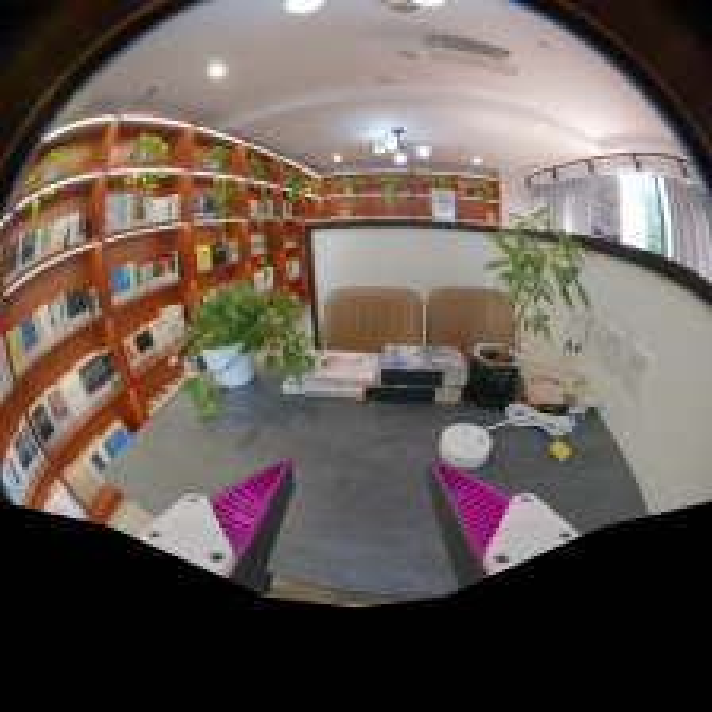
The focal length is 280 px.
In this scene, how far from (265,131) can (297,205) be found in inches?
66.82

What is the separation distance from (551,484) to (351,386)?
1.654 ft

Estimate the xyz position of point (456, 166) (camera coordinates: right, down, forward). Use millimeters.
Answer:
(1700, -3217, 3711)

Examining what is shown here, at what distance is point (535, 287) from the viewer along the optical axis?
501 millimetres

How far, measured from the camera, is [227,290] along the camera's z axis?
615mm

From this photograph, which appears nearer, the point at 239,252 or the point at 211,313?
the point at 211,313

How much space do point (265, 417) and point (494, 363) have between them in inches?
20.96

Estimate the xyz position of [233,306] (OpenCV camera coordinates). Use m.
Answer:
(-0.308, -0.121, 0.642)

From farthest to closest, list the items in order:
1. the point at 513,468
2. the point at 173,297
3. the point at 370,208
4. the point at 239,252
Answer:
the point at 370,208
the point at 239,252
the point at 173,297
the point at 513,468

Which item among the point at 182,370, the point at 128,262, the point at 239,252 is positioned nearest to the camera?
the point at 128,262

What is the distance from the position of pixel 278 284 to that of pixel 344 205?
7.138 feet

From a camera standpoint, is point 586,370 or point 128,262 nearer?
point 586,370

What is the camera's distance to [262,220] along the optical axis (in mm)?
2774

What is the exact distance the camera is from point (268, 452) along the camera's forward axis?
509mm

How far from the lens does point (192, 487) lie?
0.407 meters

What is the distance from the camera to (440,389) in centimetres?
62.6

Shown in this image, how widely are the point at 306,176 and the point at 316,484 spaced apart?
4.671 metres

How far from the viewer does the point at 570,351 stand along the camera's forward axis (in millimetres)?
541

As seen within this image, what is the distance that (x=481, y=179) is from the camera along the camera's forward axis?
372.9 centimetres

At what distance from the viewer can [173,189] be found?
151.2 centimetres

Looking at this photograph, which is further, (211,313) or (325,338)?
(325,338)

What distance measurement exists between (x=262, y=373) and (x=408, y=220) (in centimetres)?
121.2

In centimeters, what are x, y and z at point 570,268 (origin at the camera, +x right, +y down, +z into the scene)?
(40.7, -16.5, 39.0)
